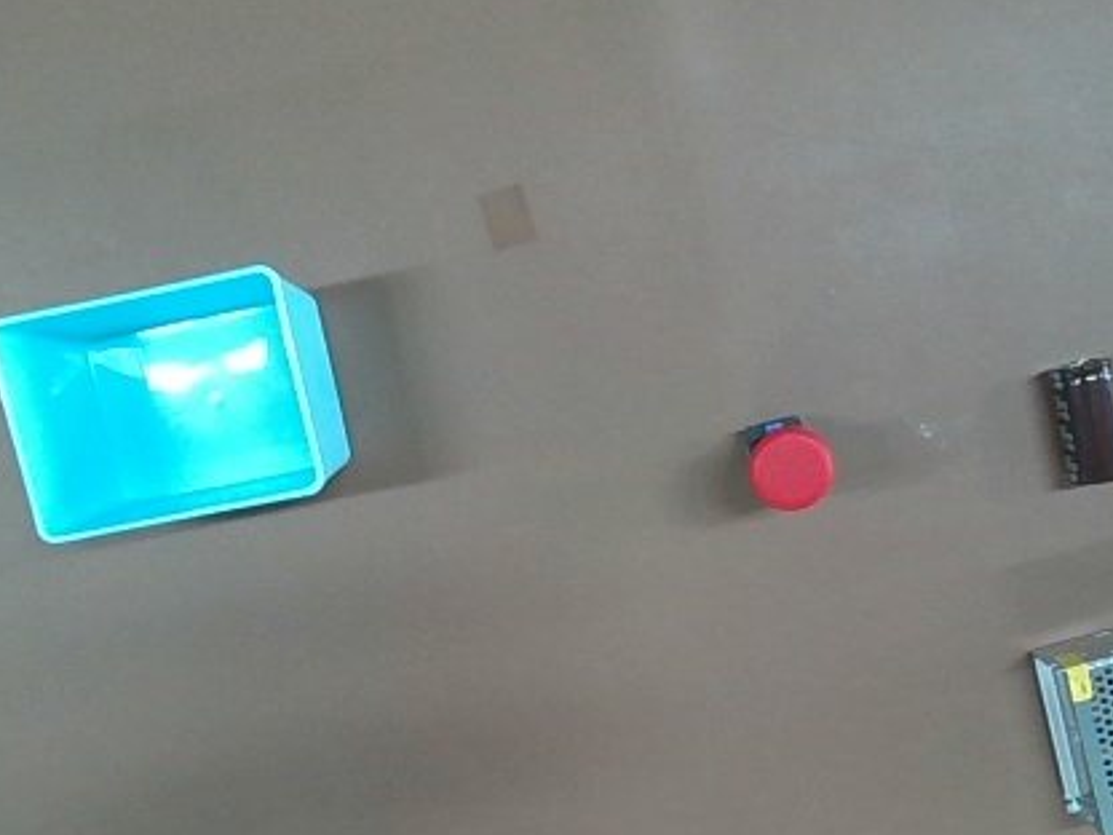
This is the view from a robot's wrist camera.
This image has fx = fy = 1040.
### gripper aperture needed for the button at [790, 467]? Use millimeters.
41 millimeters

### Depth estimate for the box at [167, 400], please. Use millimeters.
556 millimeters

